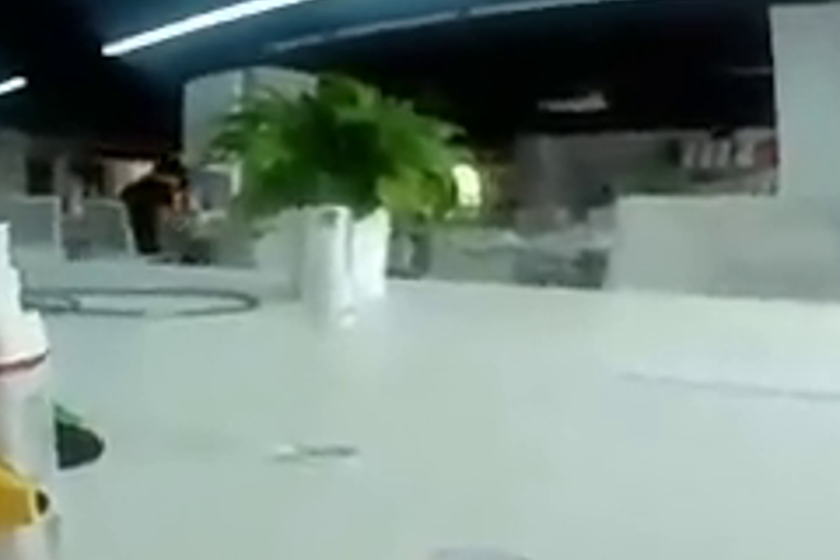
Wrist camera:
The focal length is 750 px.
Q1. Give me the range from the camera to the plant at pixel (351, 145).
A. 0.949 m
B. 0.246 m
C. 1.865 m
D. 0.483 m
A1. A

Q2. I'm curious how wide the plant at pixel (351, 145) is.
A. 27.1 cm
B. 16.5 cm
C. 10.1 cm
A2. B

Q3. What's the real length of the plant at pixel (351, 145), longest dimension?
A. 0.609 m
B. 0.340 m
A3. B

